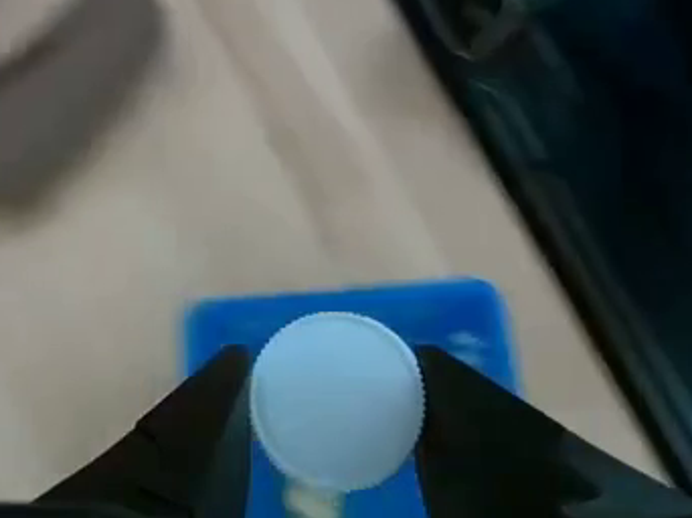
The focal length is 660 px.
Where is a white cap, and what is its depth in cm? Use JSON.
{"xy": [336, 399], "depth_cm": 9.3}
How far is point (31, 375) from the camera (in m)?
0.27
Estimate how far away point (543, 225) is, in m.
0.33
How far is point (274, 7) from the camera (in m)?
0.33
